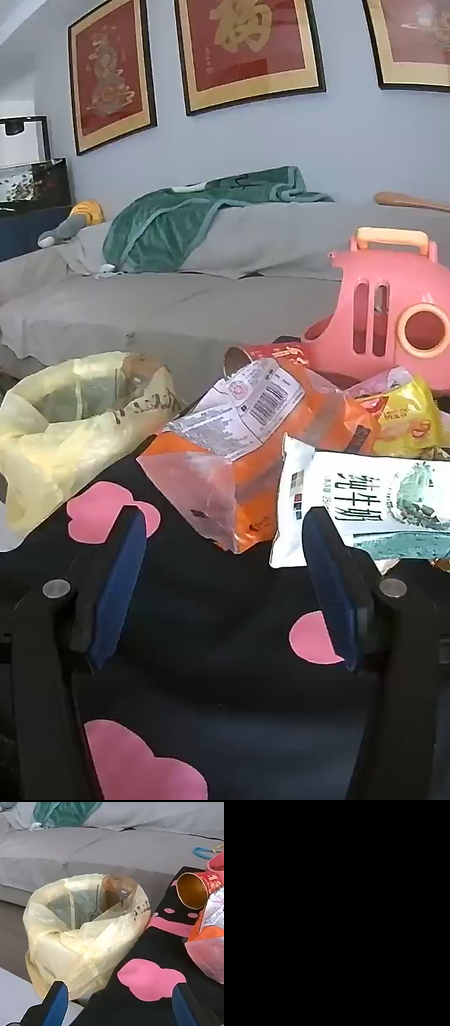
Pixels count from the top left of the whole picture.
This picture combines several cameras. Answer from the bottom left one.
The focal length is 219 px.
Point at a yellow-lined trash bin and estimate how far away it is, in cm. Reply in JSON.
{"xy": [79, 933], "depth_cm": 31.2}
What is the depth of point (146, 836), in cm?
113.8
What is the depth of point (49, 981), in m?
0.354
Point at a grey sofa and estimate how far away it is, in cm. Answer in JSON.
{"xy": [104, 837], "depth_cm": 119.6}
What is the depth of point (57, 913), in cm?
43.8
